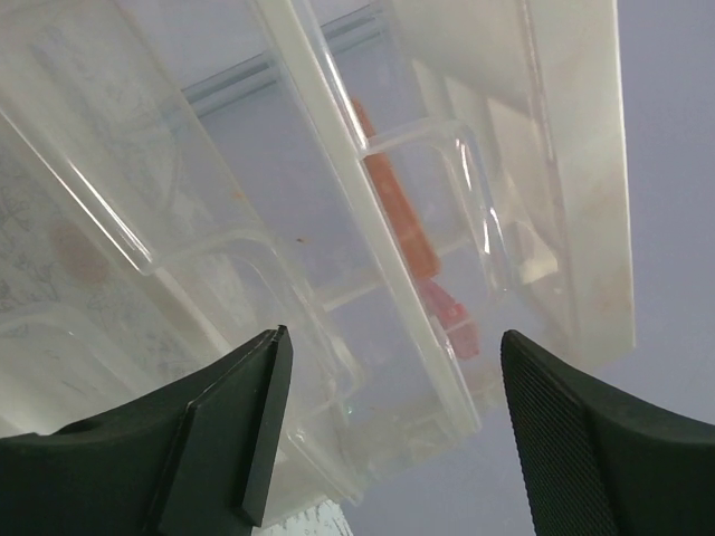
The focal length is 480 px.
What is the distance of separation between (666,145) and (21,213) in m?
0.62

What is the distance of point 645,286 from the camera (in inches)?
20.94

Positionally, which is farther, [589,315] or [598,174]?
[589,315]

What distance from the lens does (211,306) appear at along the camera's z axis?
0.16 meters

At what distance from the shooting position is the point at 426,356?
186mm

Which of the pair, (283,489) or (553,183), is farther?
(283,489)

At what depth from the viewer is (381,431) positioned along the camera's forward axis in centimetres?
23.5

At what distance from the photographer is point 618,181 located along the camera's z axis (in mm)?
162

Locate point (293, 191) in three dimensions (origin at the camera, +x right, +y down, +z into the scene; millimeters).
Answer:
(-73, -89, 567)

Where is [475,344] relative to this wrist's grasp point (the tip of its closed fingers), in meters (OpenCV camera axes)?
(0.043, 0.014, 0.065)

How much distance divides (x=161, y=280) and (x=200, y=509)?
7.7 centimetres

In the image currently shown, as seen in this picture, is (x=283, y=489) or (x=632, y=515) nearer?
(x=632, y=515)

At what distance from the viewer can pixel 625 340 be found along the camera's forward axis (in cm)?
21.4

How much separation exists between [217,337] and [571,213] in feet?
0.42

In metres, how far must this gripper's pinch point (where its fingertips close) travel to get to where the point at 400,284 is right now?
0.02

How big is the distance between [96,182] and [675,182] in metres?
0.61

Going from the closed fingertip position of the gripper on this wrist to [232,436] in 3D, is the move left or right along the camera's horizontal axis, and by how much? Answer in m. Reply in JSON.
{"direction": "left", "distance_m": 0.036}

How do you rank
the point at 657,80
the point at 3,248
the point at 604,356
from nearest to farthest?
the point at 3,248 → the point at 604,356 → the point at 657,80

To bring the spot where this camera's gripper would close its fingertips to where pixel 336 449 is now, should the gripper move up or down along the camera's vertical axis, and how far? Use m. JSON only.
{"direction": "down", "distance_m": 0.064}

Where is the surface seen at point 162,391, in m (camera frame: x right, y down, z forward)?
(-0.037, 0.024, 0.096)

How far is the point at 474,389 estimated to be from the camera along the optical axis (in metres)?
0.22

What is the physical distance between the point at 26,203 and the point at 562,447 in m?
0.24

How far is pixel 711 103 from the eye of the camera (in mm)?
543

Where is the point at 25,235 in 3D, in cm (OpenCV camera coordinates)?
(-13.9, -1.4, 21.2)

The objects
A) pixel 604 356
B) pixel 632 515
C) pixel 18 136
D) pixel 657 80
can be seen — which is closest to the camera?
pixel 632 515

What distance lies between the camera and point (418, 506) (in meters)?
0.52

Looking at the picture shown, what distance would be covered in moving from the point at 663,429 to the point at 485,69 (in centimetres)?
16.7
